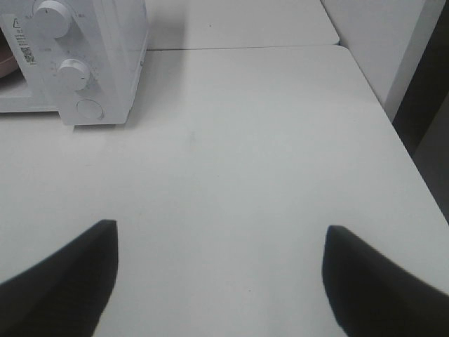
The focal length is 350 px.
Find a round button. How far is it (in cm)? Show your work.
Position in the image: (74, 73)
Opposite edges: (66, 88), (80, 61)
Span in the image = sqrt((80 - 66)**2 + (88 - 61)**2) = 30 px
Actual span ~ 4.0 cm
Distance from the camera = focal length * actual span / span in the image = 350 * 4.0 / 30 = 46.7 cm
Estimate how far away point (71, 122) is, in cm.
51.7
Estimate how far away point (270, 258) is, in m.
0.381
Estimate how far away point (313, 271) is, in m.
0.370
